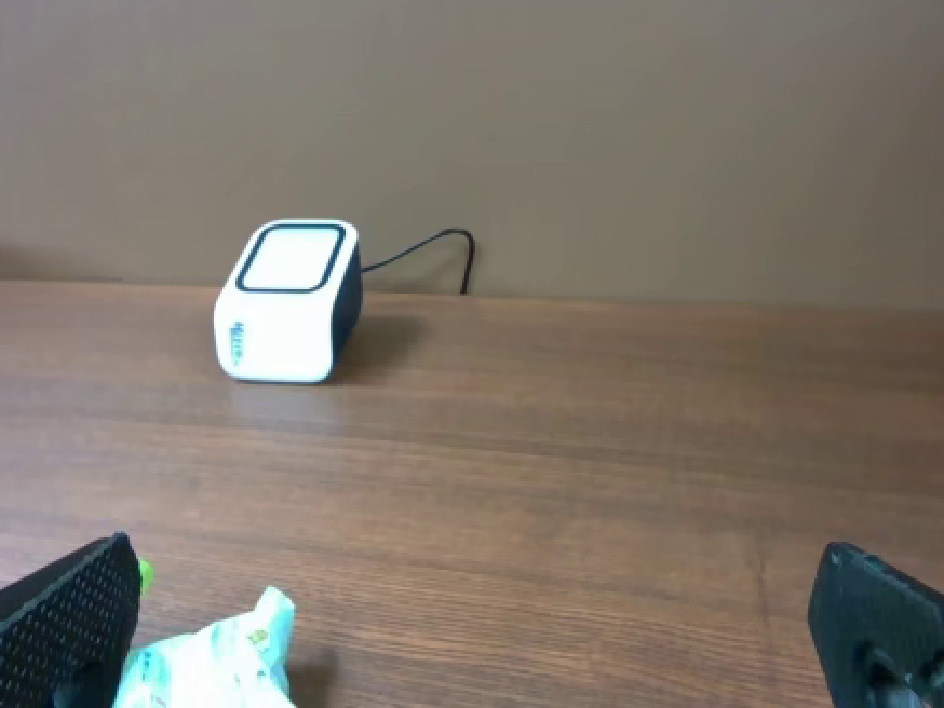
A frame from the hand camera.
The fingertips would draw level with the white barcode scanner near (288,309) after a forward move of 377 mm.
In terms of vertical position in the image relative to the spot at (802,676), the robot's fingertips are further up.
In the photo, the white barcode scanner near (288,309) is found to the left of the gripper.
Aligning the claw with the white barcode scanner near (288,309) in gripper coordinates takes 134 mm to the left and 128 mm down.
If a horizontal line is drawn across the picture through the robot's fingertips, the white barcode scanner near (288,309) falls above it.
